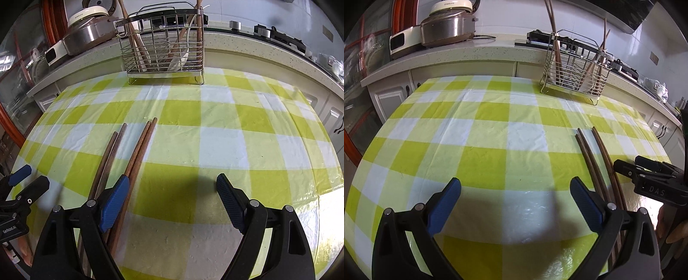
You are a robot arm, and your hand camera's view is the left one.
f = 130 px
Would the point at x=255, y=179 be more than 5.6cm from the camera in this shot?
yes
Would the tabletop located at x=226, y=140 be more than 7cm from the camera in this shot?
yes
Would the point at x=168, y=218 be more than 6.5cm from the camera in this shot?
yes
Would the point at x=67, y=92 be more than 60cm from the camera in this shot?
no
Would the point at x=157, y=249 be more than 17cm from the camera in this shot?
no
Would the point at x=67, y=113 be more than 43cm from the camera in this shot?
no
